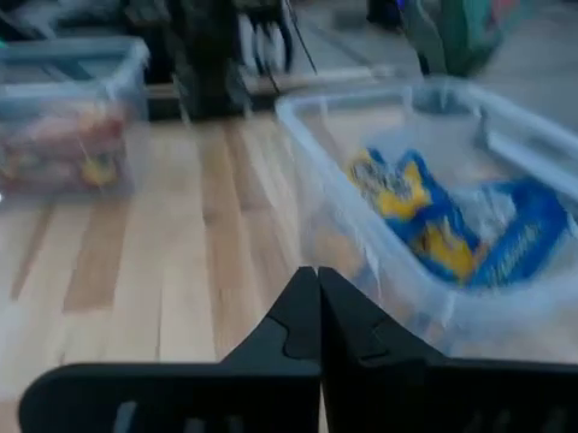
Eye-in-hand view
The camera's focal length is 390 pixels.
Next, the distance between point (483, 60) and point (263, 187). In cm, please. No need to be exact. About 30 cm.
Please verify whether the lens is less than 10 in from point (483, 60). Nope.
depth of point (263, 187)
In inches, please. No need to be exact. About 20 in.
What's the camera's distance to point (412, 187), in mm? About 305 mm.
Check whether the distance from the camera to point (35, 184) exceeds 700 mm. Nope.
